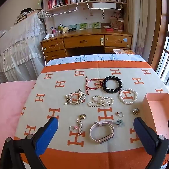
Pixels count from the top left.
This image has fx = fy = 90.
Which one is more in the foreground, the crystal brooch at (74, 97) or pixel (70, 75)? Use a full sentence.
Of the crystal brooch at (74, 97) and pixel (70, 75), the lower depth value goes to the crystal brooch at (74, 97).
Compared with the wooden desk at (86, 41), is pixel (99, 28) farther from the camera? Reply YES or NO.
YES
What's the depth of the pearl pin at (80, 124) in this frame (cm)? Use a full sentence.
Measured from the camera, the pearl pin at (80, 124) is 24.0 centimeters away.
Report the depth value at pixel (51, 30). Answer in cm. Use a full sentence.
In camera coordinates, pixel (51, 30) has a depth of 121.0 centimeters.
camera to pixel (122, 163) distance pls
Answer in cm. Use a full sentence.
From where the picture was taken, pixel (122, 163) is about 14.0 centimeters away.
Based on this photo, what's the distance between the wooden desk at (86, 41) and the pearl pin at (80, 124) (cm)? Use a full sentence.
Taking depth into account, the wooden desk at (86, 41) and the pearl pin at (80, 124) are 98.8 centimeters apart.
